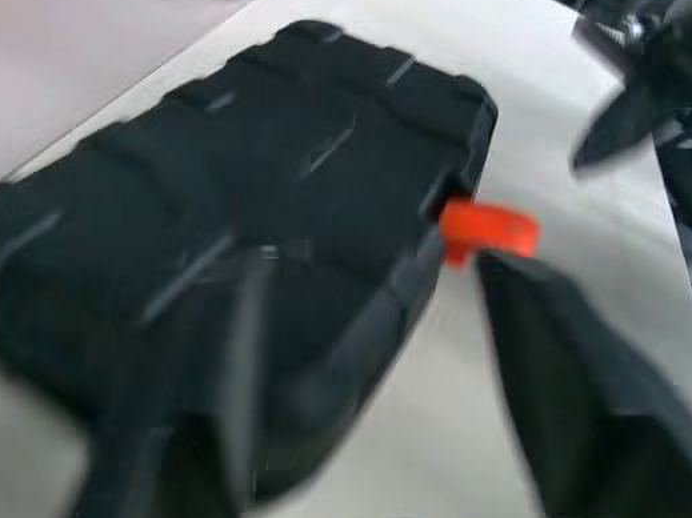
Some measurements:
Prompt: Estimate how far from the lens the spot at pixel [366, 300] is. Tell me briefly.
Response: I'd estimate 16.4 cm.

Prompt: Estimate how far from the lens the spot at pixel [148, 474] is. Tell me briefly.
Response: I'd estimate 6.2 cm.

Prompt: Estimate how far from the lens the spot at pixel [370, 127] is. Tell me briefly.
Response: I'd estimate 23.1 cm.

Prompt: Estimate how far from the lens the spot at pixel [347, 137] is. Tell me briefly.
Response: I'd estimate 22.2 cm.

